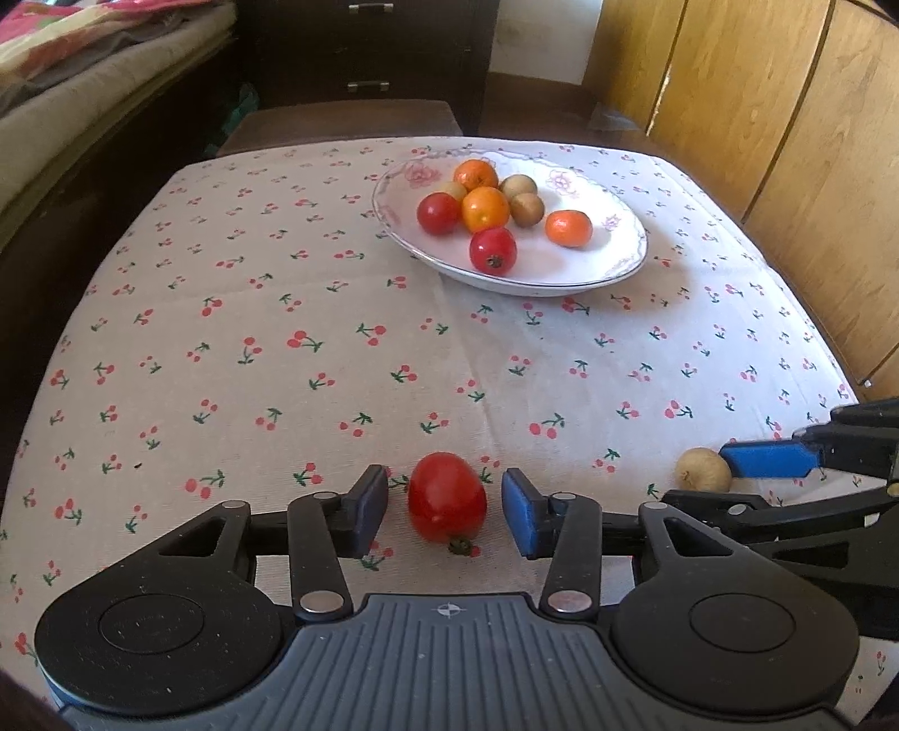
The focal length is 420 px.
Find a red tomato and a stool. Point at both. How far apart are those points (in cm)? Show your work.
Red tomato: pixel (446, 501), depth: about 13.6 cm
Stool: pixel (336, 121), depth: about 41.8 cm
Gap in the image plane: about 37.3 cm
Depth gap = 41.8 - 13.6 = 28.2 cm
Total distance = sqrt(gap in the image plane^2 + depth gap^2) = sqrt(37.3^2 + 28.2^2) = 46.8 cm
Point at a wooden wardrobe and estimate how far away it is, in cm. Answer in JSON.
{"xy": [758, 101], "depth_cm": 52.9}
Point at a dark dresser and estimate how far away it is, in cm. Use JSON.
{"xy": [366, 50], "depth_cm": 69.6}
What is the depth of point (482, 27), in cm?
68.8
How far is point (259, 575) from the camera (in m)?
0.140
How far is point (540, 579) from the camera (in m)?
0.153
